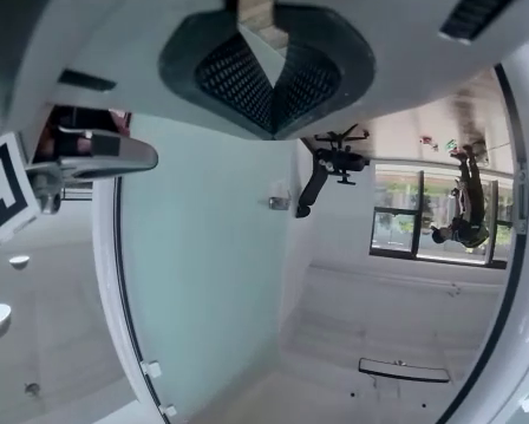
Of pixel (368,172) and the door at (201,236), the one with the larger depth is pixel (368,172).
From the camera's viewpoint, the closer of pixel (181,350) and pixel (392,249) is pixel (181,350).
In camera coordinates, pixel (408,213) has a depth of 9.6 feet.
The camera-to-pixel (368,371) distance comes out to 4.8 feet.
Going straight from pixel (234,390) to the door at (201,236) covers 3.6 feet.
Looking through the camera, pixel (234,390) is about 2.9 feet away.
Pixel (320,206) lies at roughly 11.2 feet from the camera.
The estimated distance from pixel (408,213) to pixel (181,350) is 13.2 feet.
